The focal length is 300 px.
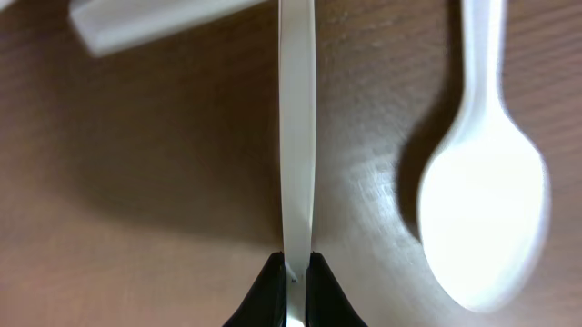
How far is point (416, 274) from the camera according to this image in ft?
0.38

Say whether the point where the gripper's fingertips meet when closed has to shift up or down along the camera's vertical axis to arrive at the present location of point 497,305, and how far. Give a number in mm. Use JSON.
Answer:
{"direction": "down", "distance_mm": 26}

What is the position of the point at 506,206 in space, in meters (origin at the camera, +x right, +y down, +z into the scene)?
(0.072, 0.014, 0.098)

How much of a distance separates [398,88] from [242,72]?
0.04 metres

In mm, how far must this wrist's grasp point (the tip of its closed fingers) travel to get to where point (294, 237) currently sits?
12

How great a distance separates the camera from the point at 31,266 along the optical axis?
107 mm

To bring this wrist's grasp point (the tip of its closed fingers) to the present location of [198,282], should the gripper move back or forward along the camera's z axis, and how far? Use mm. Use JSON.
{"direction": "forward", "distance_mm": 18}

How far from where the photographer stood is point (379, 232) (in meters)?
0.10

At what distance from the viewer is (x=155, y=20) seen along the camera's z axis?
7.4 cm

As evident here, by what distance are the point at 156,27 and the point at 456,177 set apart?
0.10 metres

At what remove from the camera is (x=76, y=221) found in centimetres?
9.9

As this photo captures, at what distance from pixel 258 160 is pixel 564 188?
0.10 meters

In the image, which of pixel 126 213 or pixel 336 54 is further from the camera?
pixel 126 213

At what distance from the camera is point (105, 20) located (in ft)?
0.24

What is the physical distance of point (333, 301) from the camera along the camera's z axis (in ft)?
0.20

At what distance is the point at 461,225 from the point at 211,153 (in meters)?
0.09

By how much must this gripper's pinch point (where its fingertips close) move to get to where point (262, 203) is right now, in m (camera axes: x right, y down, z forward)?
(-0.009, -0.021, 0.003)

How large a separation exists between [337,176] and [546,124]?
0.216ft

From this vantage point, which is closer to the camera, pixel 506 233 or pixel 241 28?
pixel 241 28

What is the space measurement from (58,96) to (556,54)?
0.454 ft

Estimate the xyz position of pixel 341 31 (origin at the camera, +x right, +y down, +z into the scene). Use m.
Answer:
(0.013, -0.034, 0.076)

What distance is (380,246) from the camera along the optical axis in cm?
10.8

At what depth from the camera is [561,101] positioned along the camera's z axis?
87mm

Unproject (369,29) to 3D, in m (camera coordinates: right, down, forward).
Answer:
(0.020, -0.035, 0.076)

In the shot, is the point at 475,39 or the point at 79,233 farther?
the point at 79,233
